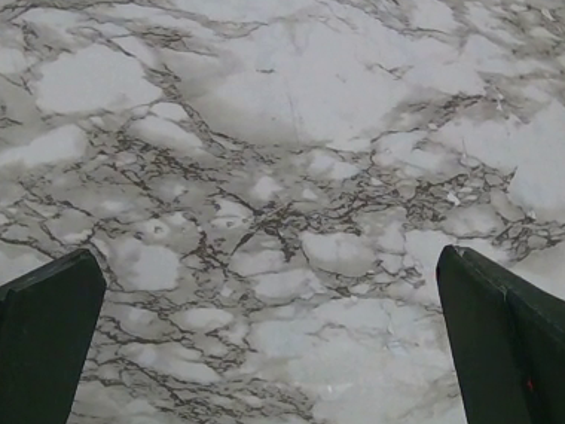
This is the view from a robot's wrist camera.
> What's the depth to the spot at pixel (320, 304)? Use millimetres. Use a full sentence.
The spot at pixel (320, 304) is at a depth of 277 millimetres.
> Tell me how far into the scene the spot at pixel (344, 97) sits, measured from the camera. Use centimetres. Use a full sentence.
In camera coordinates, the spot at pixel (344, 97) has a depth of 33.2 centimetres.
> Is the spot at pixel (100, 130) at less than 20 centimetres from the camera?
no
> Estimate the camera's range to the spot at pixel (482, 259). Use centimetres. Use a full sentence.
From the lens, the spot at pixel (482, 259) is about 13.2 centimetres away.
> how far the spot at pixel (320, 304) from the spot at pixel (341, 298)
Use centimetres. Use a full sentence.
The 3D distance between the spot at pixel (320, 304) and the spot at pixel (341, 298) comes to 1.1 centimetres.
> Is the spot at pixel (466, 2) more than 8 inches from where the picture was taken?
yes
